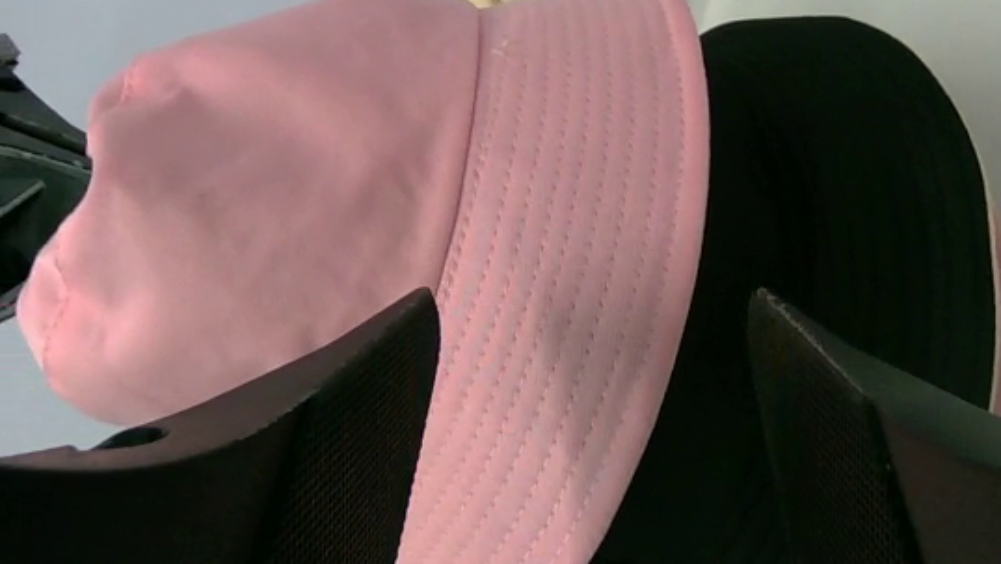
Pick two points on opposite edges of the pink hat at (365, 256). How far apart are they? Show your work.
Real span ≈ 15.2 cm
Edge pixels: (91, 155), (669, 369)
Apparent span = sqrt((669 - 91)^2 + (369 - 155)^2) = 616 px
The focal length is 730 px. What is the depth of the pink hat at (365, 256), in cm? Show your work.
Distance from the camera = focal length * real span / apparent span = 730 * 15.2 / 616 = 18.0 cm
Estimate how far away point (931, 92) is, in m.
0.21
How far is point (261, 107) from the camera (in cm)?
18.8
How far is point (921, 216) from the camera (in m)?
0.20
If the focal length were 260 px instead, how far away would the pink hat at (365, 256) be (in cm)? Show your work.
Distance from the camera = focal length * real span / apparent span = 260 * 15.2 / 616 = 6.4 cm
